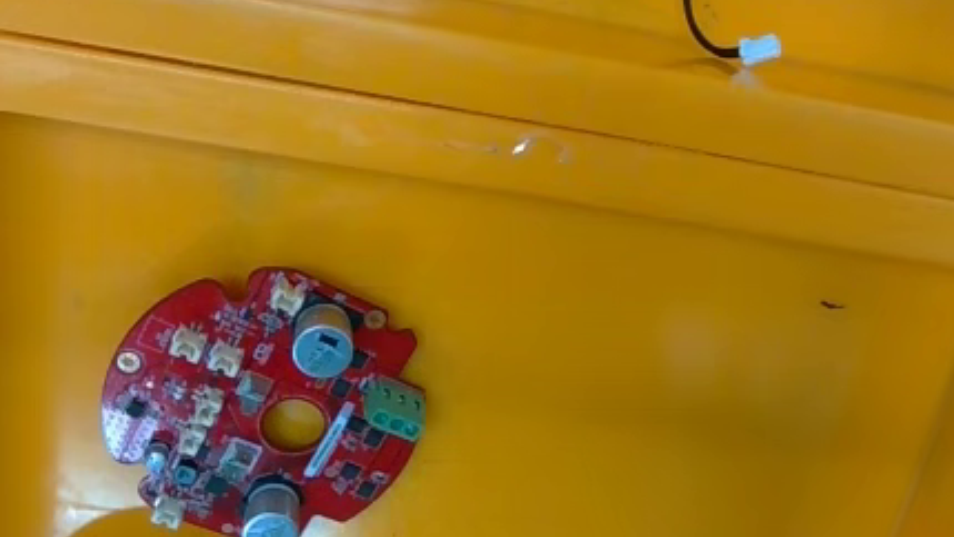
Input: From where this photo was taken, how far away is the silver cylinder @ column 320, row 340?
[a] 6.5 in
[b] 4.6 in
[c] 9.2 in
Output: [c] 9.2 in
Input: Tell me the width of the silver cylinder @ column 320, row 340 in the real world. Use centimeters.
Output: 1.5 cm
